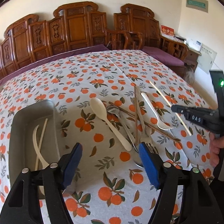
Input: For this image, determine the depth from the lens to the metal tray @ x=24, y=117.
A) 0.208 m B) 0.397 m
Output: A
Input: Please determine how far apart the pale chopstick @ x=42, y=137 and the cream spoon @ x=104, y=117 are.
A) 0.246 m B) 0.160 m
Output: B
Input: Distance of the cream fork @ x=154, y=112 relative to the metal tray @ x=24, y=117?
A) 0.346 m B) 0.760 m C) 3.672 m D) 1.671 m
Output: A
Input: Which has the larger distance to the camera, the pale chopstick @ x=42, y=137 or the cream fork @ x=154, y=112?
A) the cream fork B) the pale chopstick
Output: A
